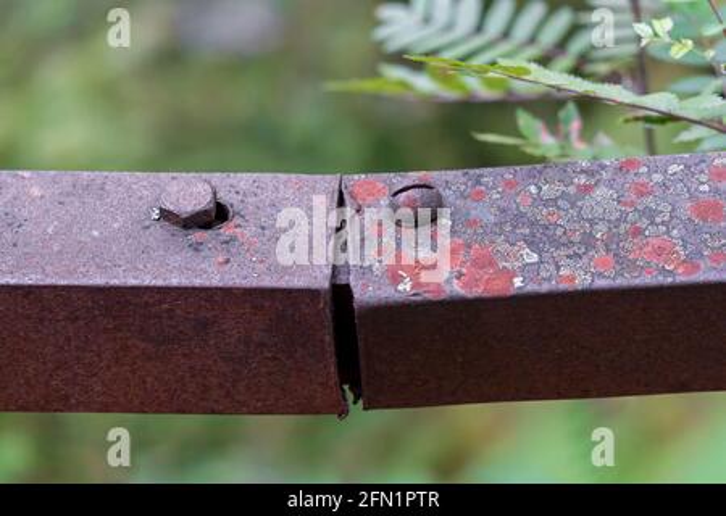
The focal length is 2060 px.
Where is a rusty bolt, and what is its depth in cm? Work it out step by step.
Pixel: (189, 203)
Endpoints: (160, 203), (215, 203)
Span in the image = 215 − 160 = 55 px
Real span ≈ 1.9 cm
Depth = focal length × real span ÷ span in the image = 2060 × 1.9 ÷ 55 = 71.2 cm
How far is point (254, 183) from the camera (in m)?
0.733
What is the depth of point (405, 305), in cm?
68.5
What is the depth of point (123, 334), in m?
0.694
